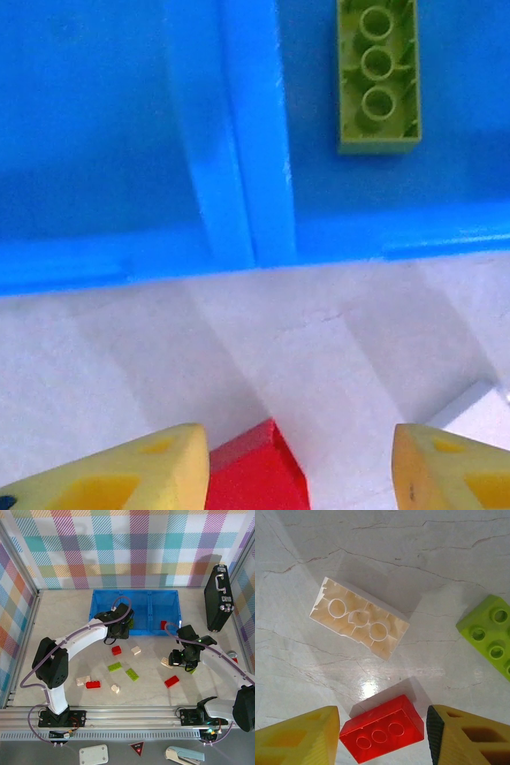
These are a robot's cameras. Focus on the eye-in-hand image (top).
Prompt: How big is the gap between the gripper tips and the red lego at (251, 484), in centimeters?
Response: 8.6cm, roughly.

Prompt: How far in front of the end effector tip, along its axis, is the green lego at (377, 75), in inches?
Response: About 5.2in along the axis.

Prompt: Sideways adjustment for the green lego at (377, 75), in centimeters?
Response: For the green lego at (377, 75): 3.3cm to the right.

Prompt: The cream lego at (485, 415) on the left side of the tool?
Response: No.

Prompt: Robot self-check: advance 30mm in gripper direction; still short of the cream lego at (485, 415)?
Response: Yes.

